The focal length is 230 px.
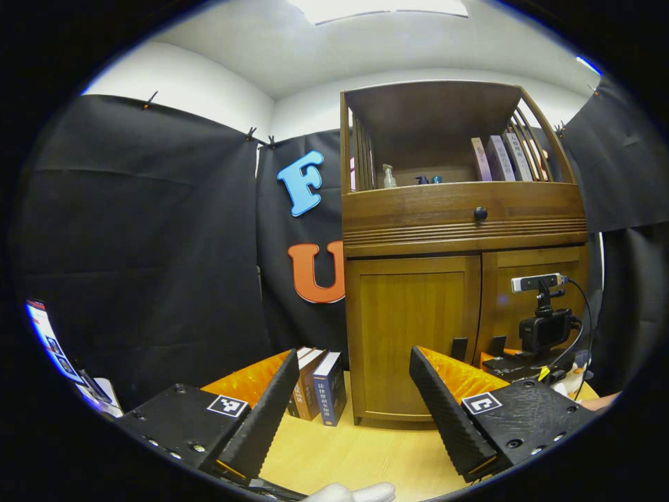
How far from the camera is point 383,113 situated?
0.627 metres

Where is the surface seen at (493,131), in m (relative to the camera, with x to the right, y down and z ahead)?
(0.608, -0.548, 0.591)

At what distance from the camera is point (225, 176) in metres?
0.923

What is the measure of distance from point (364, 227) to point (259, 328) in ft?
2.689

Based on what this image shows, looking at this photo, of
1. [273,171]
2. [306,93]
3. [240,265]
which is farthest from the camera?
[306,93]

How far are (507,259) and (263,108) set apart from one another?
80.53 inches

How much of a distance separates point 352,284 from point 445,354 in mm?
269

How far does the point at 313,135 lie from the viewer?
1060 mm

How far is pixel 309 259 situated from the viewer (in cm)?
102.0

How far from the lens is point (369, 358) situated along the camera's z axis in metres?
0.451

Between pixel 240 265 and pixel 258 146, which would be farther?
pixel 258 146

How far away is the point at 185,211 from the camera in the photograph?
0.761m

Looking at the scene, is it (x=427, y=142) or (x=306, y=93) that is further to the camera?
(x=306, y=93)

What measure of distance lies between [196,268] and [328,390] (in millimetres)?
705

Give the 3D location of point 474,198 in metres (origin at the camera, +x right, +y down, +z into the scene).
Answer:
(0.270, -0.119, 0.363)

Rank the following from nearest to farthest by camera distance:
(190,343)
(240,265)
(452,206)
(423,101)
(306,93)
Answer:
(452,206)
(423,101)
(190,343)
(240,265)
(306,93)

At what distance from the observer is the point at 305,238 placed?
3.385 ft

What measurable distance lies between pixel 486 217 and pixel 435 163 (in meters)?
0.532

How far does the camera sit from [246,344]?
89.6 centimetres

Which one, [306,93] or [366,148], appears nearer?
[366,148]

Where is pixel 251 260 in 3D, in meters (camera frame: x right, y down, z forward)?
(-0.394, 0.049, 1.001)

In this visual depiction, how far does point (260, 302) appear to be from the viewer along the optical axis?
100.3cm

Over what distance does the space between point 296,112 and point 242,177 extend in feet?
3.105
